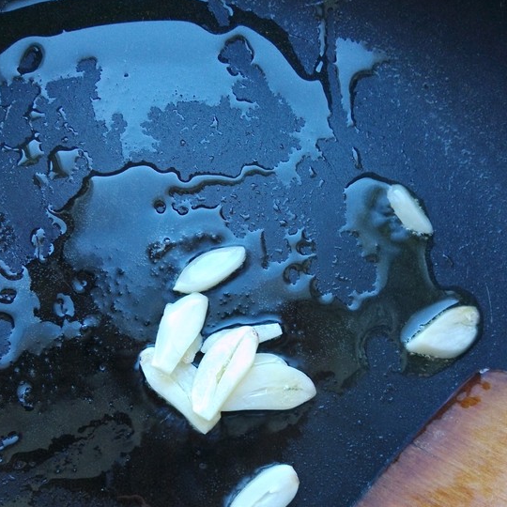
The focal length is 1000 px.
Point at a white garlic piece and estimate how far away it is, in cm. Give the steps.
Location: (270, 387)
Opposite edges: (226, 398), (310, 379)
Size in pixels = sqrt((310 - 226)^2 + (398 - 379)^2) = 86 px
Actual size ≈ 2.2 cm
Depth = focal length * actual size / size in pixels = 1000 * 2.2 / 86 = 25.6 cm
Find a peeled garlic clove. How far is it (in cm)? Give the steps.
Location: (222, 370)
Opposite edges: (196, 413), (250, 326)
Size in pixels = sqrt((250 - 196)^2 + (413 - 326)^2) = 102 px
Actual size ≈ 2.6 cm
Depth = focal length * actual size / size in pixels = 1000 * 2.6 / 102 = 25.5 cm
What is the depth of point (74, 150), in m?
0.271
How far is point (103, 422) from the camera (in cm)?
26.2
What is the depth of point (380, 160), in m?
0.280
